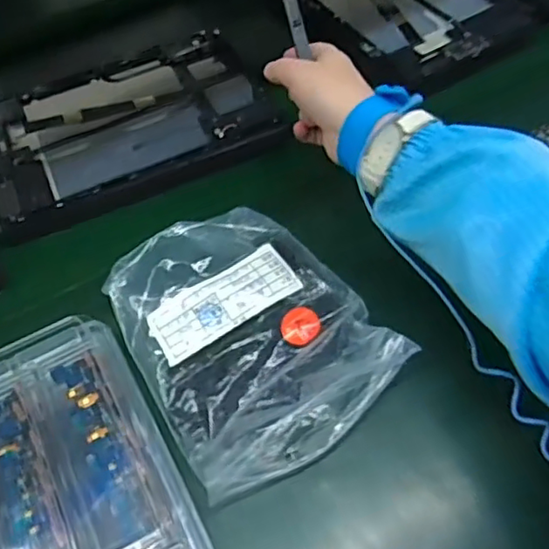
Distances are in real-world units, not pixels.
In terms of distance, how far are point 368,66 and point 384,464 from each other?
0.336m

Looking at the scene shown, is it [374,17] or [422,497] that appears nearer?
[422,497]

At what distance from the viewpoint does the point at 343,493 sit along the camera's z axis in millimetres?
352

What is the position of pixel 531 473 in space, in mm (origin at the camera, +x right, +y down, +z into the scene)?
(135, 104, 338)

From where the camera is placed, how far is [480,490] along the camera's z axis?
345 millimetres

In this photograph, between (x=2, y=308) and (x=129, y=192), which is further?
(x=129, y=192)

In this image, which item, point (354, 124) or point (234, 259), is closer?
point (354, 124)

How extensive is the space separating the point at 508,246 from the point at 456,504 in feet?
0.477

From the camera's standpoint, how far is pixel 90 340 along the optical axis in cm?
37.4

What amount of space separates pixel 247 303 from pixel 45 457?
0.145 meters

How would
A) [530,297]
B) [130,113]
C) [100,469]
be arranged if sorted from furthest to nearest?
[130,113]
[100,469]
[530,297]

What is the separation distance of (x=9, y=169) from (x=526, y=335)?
390 mm

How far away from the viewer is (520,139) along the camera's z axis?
31.4cm

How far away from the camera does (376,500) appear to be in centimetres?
34.9

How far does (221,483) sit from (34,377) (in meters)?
0.127

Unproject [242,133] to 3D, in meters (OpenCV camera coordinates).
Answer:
(-0.027, -0.115, 0.486)

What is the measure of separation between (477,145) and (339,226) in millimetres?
137

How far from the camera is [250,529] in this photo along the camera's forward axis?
1.125 ft

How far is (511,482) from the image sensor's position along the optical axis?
0.342 m

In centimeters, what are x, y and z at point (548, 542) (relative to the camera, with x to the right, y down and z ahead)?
(14.1, 13.6, 33.2)

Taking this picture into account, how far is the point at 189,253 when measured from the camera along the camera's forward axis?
15.73 inches

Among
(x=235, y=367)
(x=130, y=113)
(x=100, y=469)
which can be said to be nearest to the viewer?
(x=100, y=469)

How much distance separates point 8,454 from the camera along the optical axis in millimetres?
343
